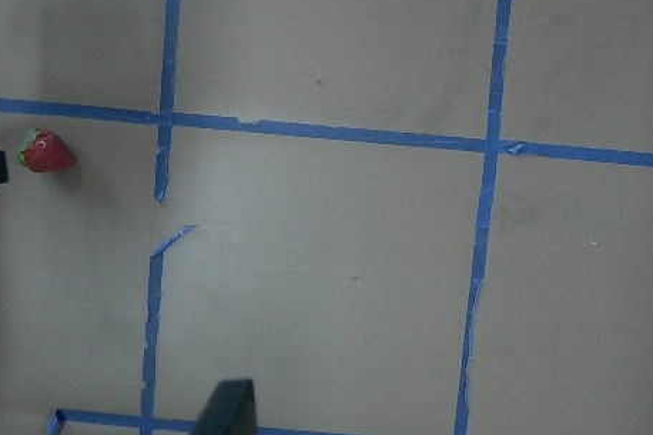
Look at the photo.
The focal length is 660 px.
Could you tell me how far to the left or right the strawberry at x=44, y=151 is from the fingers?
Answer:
left by 10.6 inches
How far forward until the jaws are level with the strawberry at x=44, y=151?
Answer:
12.1 inches
